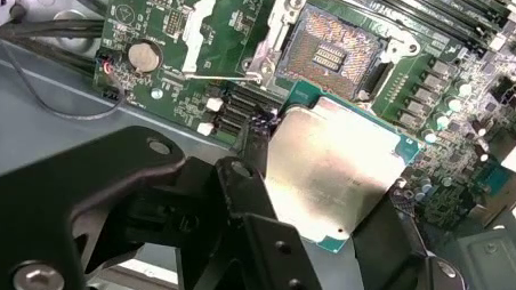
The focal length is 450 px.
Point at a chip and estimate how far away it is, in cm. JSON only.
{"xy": [330, 53], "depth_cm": 29.6}
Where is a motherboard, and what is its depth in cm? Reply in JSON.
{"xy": [446, 33], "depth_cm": 28.7}
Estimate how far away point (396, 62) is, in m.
0.295
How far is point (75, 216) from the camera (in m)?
0.077
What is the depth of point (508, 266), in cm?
29.2
